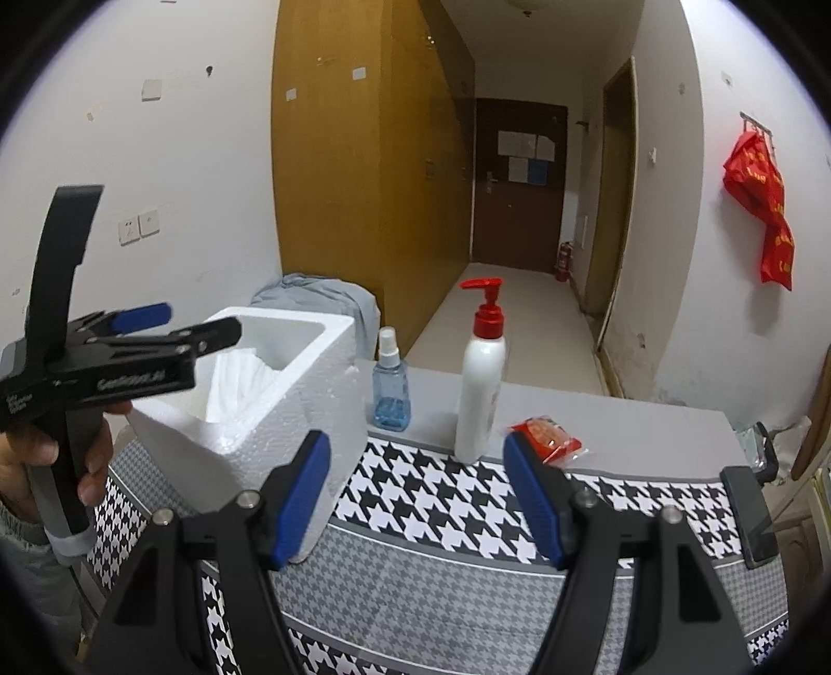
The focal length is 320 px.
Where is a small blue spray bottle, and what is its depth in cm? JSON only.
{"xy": [390, 390], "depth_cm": 35.7}
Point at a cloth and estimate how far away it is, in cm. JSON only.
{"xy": [298, 291], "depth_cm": 140.3}
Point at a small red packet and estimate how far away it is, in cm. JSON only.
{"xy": [552, 444], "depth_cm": 32.3}
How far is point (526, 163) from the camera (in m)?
2.909
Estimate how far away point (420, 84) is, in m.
1.287
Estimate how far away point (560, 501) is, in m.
0.075
